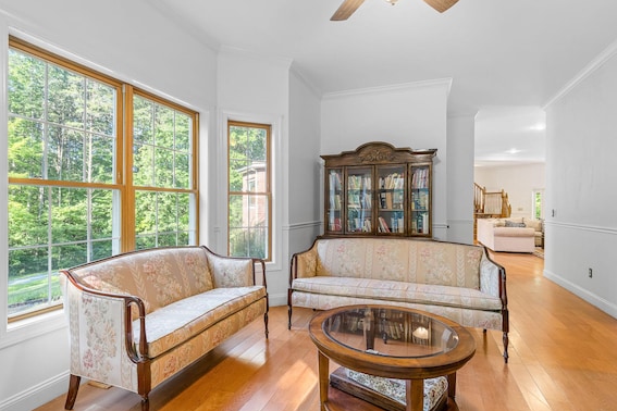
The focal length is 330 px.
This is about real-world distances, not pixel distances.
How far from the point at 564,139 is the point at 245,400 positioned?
5219 mm

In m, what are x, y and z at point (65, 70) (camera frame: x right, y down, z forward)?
(-1.63, -0.91, 2.17)

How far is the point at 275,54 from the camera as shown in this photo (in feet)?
11.8

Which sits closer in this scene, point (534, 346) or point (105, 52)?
point (105, 52)

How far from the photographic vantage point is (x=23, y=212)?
1.92 m

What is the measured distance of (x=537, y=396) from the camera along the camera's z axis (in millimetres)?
2016

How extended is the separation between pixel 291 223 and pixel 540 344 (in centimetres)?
263

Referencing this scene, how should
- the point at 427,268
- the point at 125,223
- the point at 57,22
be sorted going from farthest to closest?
the point at 427,268, the point at 125,223, the point at 57,22

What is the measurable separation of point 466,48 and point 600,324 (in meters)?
3.06

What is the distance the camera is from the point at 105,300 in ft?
5.59

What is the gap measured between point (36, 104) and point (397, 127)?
3886mm

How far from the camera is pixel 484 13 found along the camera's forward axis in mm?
2781

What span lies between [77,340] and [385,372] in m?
1.67

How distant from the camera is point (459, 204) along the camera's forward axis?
216 inches

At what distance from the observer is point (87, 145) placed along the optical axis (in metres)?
2.32

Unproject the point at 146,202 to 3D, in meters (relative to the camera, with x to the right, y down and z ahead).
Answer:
(-1.40, -0.02, 2.79)

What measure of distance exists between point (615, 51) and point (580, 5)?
3.88ft

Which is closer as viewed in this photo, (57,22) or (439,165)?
(57,22)

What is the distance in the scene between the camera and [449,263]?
3.21 m

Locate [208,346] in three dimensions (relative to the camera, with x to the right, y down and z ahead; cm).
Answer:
(-65, 91, 209)

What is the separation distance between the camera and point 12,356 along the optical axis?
5.78 feet

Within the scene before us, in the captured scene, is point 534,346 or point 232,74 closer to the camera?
point 534,346

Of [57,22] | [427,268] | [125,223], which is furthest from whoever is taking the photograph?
[427,268]
